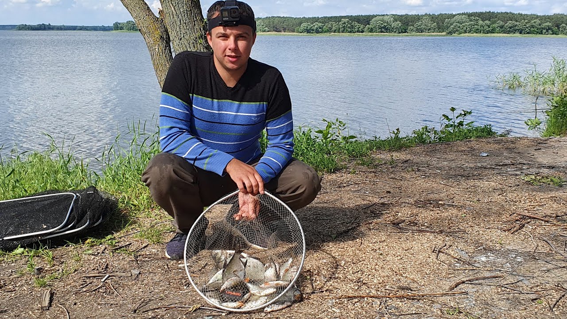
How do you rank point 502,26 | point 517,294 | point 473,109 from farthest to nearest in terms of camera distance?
point 502,26, point 473,109, point 517,294

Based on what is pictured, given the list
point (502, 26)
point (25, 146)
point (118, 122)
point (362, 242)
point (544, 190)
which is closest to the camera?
point (362, 242)

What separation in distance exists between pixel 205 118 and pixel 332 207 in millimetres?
1549

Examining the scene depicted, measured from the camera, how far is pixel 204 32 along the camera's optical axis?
425 centimetres

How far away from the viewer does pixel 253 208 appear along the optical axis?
2566 mm

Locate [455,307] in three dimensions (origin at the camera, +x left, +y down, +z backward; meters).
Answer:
(-0.85, 0.73, -2.38)

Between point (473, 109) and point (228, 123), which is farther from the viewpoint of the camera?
point (473, 109)

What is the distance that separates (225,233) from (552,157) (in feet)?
13.9

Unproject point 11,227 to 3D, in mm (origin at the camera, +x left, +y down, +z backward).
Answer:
(1795, 449, -3189)

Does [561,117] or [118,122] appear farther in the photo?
[118,122]

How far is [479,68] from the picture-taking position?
2064cm

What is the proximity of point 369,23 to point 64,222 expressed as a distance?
55.7 meters

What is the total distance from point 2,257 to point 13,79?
13.8 meters

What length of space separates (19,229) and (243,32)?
1972 millimetres

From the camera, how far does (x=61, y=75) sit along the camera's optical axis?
16.2m

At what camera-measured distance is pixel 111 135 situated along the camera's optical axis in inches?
314

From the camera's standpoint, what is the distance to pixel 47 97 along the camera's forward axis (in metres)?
11.7

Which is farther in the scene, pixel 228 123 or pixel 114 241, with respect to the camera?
pixel 114 241

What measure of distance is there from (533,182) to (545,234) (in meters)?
1.32

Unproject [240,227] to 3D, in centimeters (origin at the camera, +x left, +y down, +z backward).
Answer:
(26, 41, -290)

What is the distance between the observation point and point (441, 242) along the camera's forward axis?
10.4ft

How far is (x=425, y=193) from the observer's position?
423 cm

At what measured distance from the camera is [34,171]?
5.04 meters
